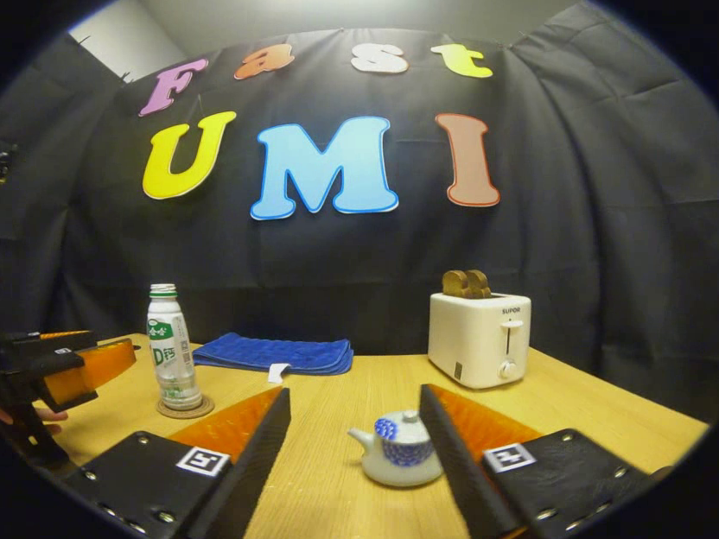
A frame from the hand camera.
The direct distance between the surface at (414, 182) and the teapot near (400, 449) works out to 62.1 cm.
The direct distance between the surface at (276, 242) and the surface at (549, 161) works out to 79.7 cm.
The direct distance between the surface at (469, 187) and the surface at (436, 265) works out to 24.9 cm.
The direct distance between the surface at (489, 373) and the surface at (235, 220) works out to 66.1 cm.
The teapot near (400, 449) sits 17.3 cm from the camera.
The camera sees the surface at (436, 265) at a depth of 63.9 cm.
